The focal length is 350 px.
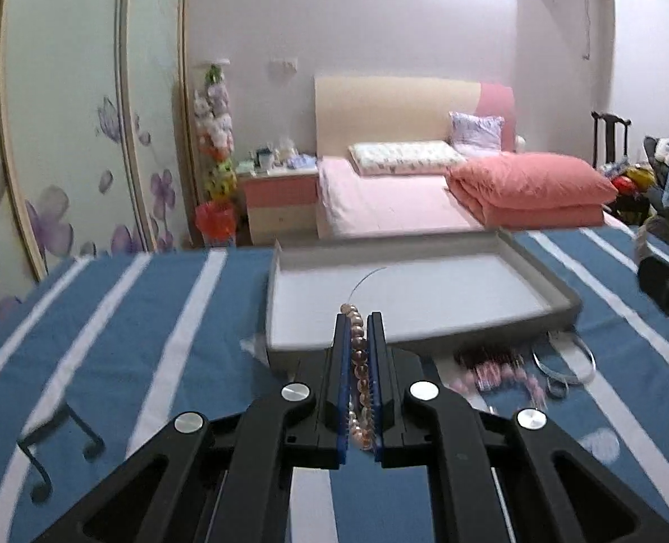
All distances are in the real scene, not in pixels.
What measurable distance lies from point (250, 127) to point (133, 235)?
3.673 ft

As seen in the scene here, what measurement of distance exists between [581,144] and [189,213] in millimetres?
3241

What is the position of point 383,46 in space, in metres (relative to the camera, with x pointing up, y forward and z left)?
(1.478, 1.917, -0.302)

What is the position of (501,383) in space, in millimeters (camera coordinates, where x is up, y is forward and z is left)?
(-100, 264, -141)

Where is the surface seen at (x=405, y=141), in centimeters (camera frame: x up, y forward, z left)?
(87.0, 217.4, -47.2)

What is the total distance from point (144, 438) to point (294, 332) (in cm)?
18.0

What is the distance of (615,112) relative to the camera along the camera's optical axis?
2.036m

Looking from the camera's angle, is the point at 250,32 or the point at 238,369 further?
the point at 250,32

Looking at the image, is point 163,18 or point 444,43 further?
point 444,43

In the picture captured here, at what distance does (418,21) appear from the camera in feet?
6.022

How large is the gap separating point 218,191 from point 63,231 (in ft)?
4.173

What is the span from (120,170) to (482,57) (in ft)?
7.865

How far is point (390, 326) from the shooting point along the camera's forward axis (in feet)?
1.133

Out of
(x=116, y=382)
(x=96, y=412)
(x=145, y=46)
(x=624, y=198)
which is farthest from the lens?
(x=624, y=198)

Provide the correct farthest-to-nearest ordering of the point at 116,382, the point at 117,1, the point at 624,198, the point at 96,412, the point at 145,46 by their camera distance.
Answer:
the point at 624,198 → the point at 145,46 → the point at 117,1 → the point at 116,382 → the point at 96,412

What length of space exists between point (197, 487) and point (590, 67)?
3479mm

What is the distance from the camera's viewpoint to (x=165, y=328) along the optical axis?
1.134ft

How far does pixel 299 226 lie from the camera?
2111 mm

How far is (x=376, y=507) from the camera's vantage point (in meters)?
0.185

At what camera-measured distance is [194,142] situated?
2010 mm

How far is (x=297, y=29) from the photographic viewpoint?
1819mm

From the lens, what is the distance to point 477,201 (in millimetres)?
1389
